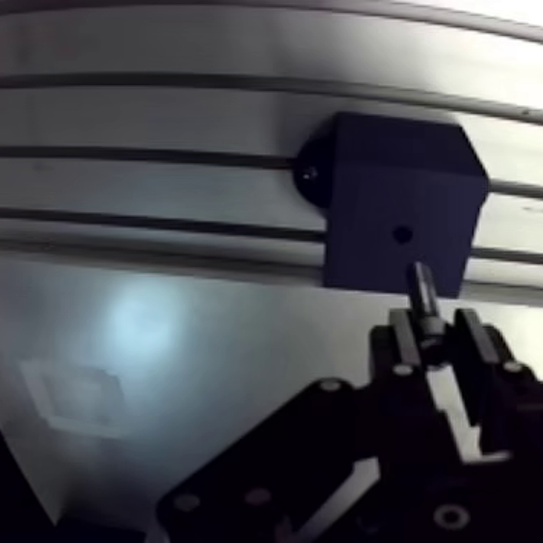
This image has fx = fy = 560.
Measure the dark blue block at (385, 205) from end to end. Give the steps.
Actual size ≈ 9.7 cm
Edge pixels: (378, 290), (394, 118)
Size in the image = √((394 − 378)² + (290 − 118)²) = 173 px
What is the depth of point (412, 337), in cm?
15.7
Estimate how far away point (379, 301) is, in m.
0.380
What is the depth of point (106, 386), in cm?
43.7
